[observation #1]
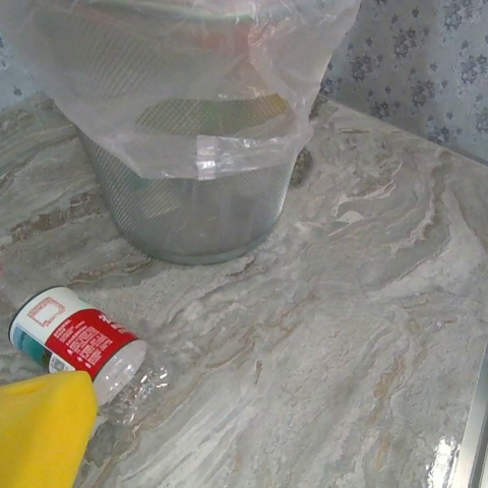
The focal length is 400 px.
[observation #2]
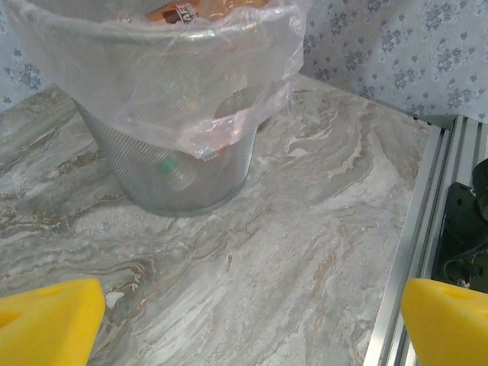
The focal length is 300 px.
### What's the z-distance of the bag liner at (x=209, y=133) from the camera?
The camera is 28.0 cm from the bag liner at (x=209, y=133).

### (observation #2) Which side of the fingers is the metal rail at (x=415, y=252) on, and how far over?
24.0 cm right, roughly.

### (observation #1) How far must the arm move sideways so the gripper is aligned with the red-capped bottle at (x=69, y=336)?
For the red-capped bottle at (x=69, y=336): 17.6 cm left.

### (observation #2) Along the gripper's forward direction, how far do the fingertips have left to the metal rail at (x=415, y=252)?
28.2 cm from the fingertips.

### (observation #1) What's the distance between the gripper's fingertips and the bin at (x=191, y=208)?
That's about 28.5 cm.

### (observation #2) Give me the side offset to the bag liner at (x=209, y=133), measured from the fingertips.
It's 4.0 cm left.

